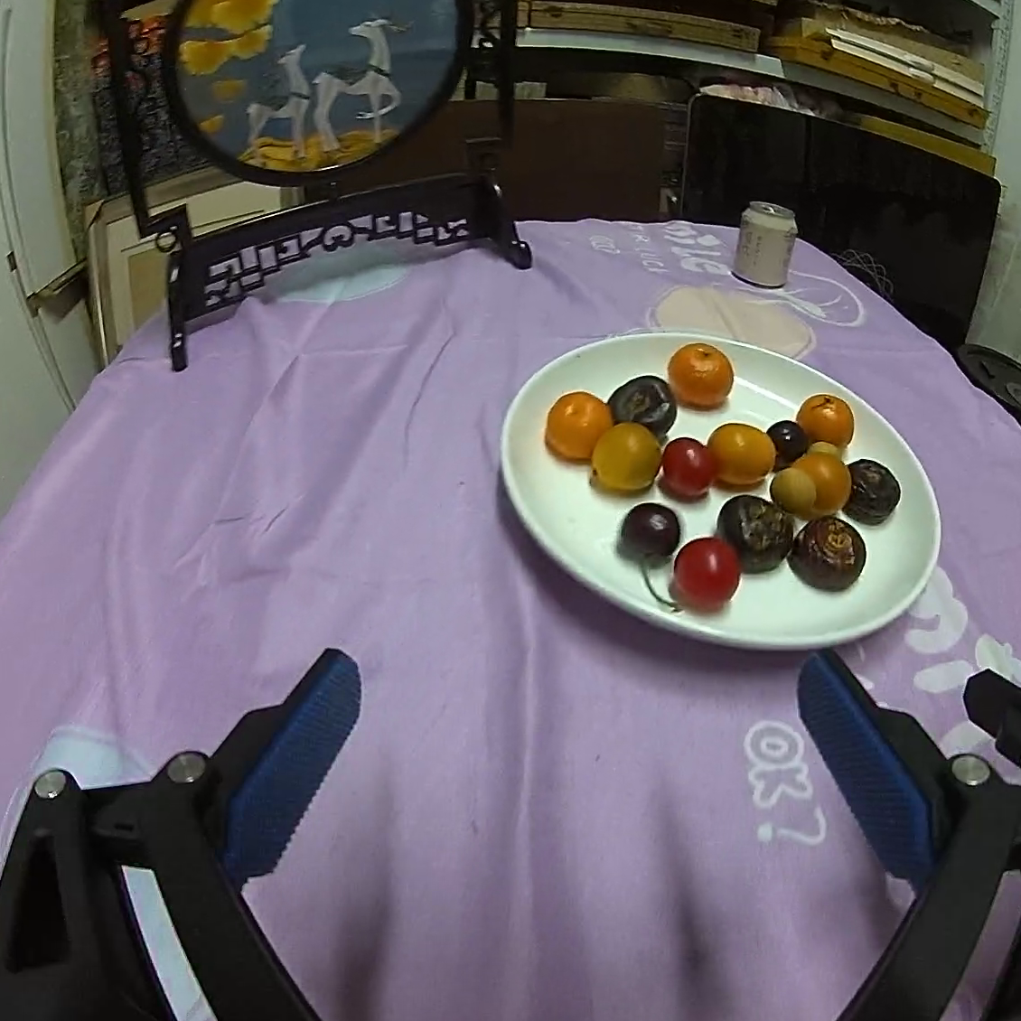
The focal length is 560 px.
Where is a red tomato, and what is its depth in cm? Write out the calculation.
Position in the image: (689, 466)
Endpoints: (689, 438), (689, 499)
Size in the image = 499 − 438 = 61 px
Real size ≈ 3.3 cm
Depth = focal length × real size ÷ size in the image = 560 × 3.3 ÷ 61 = 30.3 cm
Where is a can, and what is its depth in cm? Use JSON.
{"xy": [769, 226], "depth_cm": 52.6}
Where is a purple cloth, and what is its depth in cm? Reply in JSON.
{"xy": [578, 841], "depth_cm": 17.8}
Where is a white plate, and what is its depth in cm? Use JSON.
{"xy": [568, 515], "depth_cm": 28.8}
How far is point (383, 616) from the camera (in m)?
0.243
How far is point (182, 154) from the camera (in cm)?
93.7
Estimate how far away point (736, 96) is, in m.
1.024
